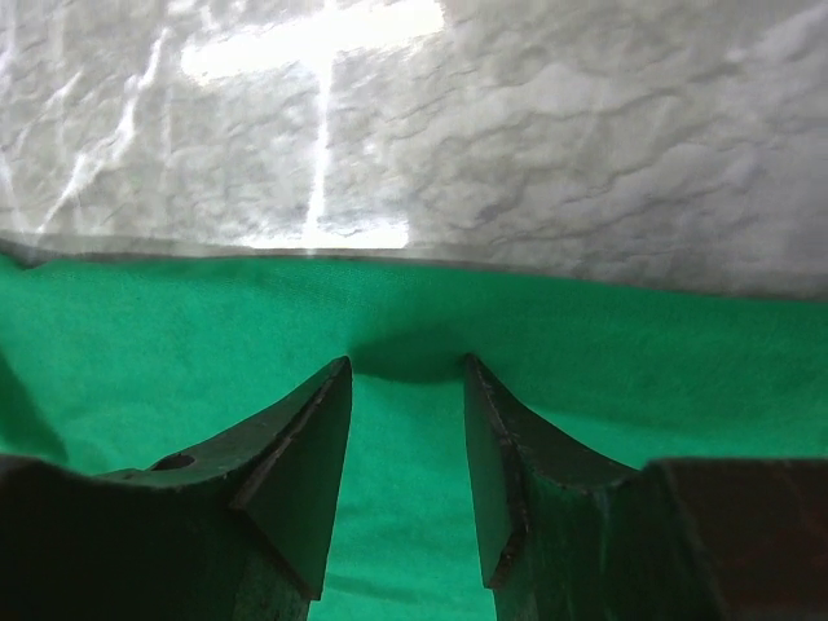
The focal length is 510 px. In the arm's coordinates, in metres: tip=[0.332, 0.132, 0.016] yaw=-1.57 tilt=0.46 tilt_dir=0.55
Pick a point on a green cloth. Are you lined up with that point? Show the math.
Green cloth: at (133, 361)
Going straight down, the gripper lands at: (410, 362)
Offset right in the image ≈ -0.105 m
Offset up in the image ≈ -0.016 m
Image right, in the arm's axes = (cos(yaw), sin(yaw)) = (cos(-1.57), sin(-1.57)) = (0.001, -1.000)
Image up, in the arm's axes = (-sin(yaw), cos(yaw)) = (1.000, 0.001)
Move = offset right · image right + offset up · image up = -0.105 · (0.001, -1.000) + (-0.016) · (1.000, 0.001) = (-0.016, 0.105) m
New position = tip + move = (0.332, 0.132) + (-0.016, 0.105) = (0.316, 0.237) m
Length of the move = √((-0.016)² + 0.105²) = 0.106 m
Lined up (within 0.02 m)? 0.106 ≥ 0.02, so no
